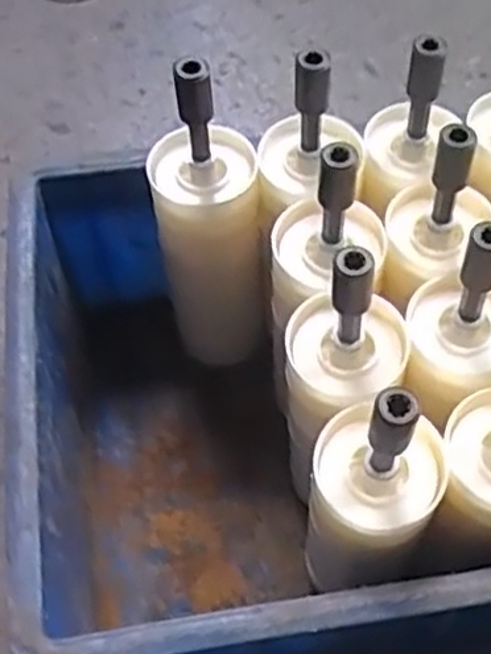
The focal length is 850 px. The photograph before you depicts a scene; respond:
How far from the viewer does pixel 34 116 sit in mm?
775

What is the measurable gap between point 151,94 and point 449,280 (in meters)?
0.421

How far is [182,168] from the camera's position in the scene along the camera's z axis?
0.491 m

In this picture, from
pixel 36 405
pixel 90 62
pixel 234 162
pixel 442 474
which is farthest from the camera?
pixel 90 62

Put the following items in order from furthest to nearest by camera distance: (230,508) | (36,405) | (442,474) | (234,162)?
(230,508), (234,162), (36,405), (442,474)

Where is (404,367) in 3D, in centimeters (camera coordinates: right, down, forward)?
(7.8, 2.0, 41.1)

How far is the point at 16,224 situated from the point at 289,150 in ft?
0.527

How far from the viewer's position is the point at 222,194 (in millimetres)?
475

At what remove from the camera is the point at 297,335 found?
423mm

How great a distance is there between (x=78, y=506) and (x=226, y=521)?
0.096m

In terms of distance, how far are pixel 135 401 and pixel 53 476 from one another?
0.156 metres

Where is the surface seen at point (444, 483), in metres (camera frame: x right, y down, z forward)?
(0.089, 0.070, 0.374)

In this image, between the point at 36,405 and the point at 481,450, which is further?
the point at 36,405

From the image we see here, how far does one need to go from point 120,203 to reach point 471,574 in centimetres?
30.7

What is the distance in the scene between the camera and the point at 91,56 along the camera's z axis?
80.1cm

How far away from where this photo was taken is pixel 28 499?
0.411 metres

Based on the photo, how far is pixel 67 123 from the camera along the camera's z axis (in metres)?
0.756

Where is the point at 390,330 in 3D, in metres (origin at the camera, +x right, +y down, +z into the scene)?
(0.072, 0.002, 0.420)

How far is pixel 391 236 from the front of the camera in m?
0.452

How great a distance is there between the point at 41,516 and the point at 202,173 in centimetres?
20.0

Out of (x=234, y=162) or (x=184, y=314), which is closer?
(x=234, y=162)

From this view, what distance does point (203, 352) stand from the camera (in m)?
0.599

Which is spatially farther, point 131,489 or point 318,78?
point 131,489
